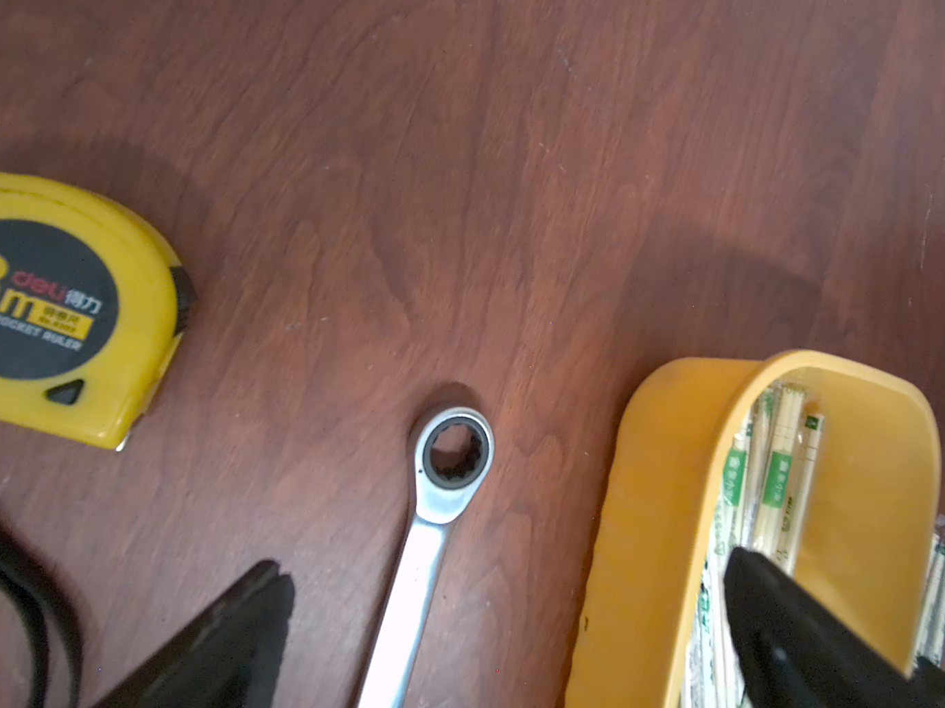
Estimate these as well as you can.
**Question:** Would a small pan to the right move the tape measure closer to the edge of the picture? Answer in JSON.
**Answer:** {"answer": "yes"}

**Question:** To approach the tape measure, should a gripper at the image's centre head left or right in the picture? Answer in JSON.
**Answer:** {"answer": "left"}

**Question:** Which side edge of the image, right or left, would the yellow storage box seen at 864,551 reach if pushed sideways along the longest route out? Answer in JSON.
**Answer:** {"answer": "left"}

